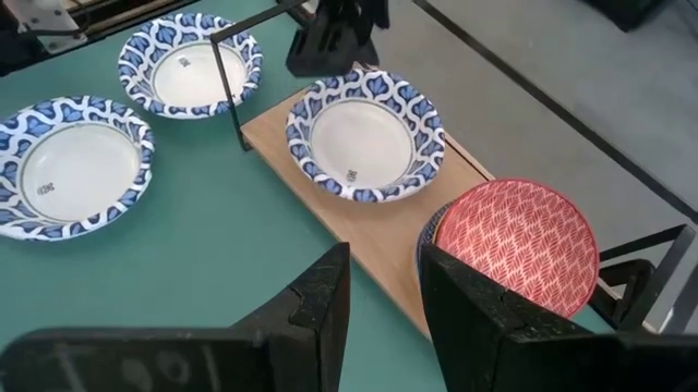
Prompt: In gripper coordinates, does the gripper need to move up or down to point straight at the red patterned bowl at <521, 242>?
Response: down

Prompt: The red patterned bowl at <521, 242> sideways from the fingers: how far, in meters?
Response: right: 0.135 meters

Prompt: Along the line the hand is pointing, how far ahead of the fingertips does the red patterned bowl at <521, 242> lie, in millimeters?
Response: about 173 millimeters

